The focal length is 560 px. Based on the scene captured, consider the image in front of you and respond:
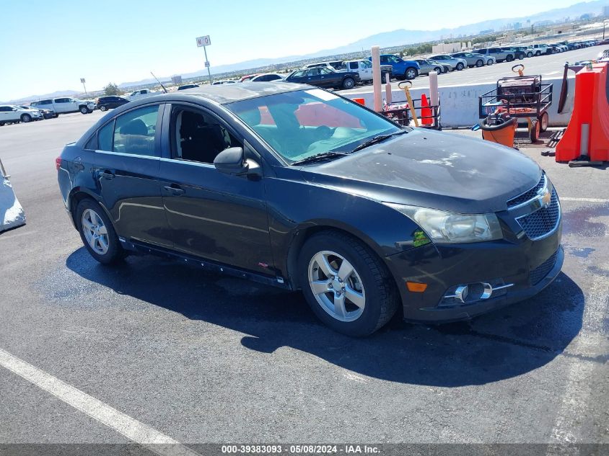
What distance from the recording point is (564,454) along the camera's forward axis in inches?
103

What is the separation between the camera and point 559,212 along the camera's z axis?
158 inches

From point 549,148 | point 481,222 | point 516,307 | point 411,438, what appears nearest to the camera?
point 411,438

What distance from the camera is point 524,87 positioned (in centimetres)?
992

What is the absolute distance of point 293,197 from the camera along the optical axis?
12.7 feet

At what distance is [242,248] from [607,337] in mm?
2592

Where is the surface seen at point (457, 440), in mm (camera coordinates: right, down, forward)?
(771, 1070, 2792)

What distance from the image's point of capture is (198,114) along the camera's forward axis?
4675mm

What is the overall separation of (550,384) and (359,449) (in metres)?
1.18

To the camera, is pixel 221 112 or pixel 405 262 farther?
pixel 221 112

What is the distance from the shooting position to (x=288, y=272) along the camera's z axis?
408 cm

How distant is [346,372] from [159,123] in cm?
275

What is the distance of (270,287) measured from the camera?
16.4ft

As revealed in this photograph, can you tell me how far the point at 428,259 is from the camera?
3385 mm

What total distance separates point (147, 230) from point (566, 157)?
616 centimetres

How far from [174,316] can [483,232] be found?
259cm

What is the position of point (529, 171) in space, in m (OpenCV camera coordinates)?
(1.60, -0.40, 3.96)

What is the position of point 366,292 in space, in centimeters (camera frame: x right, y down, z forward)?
(41, 42, 365)

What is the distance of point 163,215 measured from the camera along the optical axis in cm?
484

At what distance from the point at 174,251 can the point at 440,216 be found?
2531mm

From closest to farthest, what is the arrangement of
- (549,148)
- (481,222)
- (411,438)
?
(411,438) < (481,222) < (549,148)

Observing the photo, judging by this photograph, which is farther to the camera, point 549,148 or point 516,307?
point 549,148

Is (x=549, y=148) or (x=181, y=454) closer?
(x=181, y=454)
